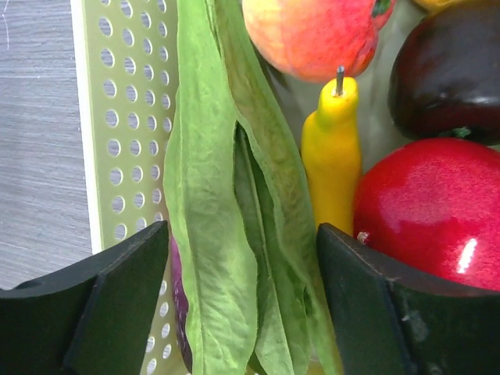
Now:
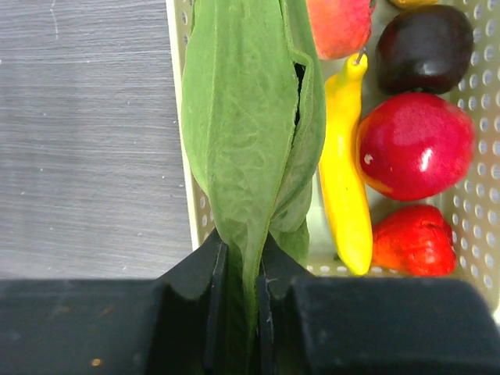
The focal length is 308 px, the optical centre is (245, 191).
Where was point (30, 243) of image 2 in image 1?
out of view
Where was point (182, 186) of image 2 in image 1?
hidden
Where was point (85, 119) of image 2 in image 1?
[33, 144]
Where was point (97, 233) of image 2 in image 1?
hidden
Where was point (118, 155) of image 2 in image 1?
[65, 191]
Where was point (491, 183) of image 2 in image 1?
out of view
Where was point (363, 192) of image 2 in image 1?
hidden
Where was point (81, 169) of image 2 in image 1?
[27, 203]
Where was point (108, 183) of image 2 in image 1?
[54, 222]
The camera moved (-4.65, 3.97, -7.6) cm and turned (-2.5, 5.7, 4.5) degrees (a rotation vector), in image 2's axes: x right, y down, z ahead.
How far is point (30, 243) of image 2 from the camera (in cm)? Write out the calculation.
Match in image 1: out of view, so can't triangulate
Estimated depth ≈ 37.4 cm
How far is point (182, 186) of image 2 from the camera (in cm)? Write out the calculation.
Match in image 1: hidden, so can't triangulate
Estimated depth ≈ 31.4 cm
